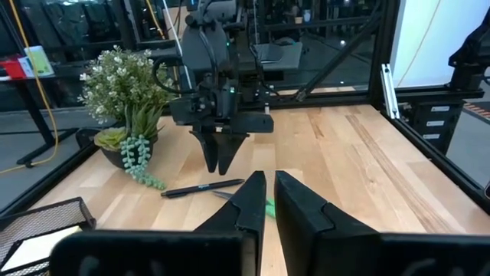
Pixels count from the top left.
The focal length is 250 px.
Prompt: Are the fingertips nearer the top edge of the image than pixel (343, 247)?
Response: yes

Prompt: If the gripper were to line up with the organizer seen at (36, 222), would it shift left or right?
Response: left

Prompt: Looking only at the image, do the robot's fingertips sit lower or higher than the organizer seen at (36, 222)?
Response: higher

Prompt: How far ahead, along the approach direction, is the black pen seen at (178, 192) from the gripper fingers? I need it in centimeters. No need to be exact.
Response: 27

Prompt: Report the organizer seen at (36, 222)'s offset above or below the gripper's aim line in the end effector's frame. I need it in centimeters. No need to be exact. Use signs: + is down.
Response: 17

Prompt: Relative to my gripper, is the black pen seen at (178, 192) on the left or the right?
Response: left

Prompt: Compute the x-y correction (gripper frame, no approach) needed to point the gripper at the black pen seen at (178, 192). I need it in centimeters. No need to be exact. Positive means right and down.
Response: [-13, 17]

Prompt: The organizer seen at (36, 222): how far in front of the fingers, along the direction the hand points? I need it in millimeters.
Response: 190

